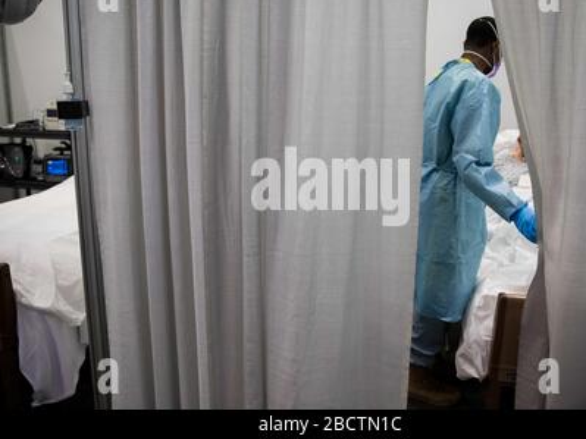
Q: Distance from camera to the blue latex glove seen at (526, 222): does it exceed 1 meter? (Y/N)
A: Y
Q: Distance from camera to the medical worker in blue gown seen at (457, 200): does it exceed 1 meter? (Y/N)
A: Y
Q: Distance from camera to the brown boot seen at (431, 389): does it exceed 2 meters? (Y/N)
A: Y
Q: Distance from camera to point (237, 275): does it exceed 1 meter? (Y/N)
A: Y
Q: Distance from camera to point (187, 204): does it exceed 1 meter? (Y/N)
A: Y
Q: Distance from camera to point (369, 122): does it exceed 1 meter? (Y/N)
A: Y
